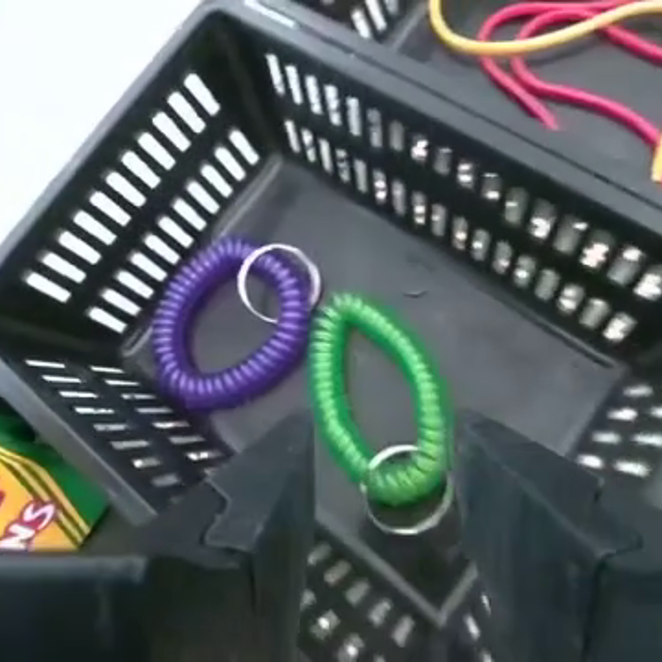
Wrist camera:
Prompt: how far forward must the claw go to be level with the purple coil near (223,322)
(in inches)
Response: 3.3 inches along the approach axis.

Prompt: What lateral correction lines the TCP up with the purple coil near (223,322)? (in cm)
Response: Best guess: 4.6 centimeters left.

